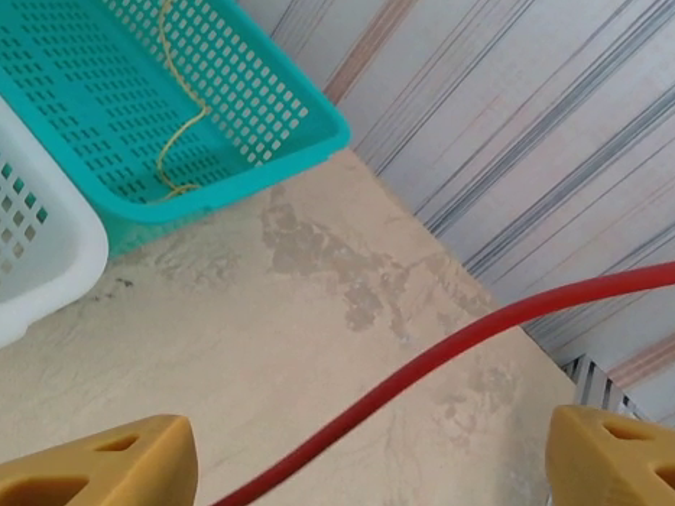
Along the gripper's pointing direction, the white basket seen at column 6, row 245 lies ahead of the fingertips by 7.6 inches.
Aligning the TCP with the white basket seen at column 6, row 245 requires a shift to the left.
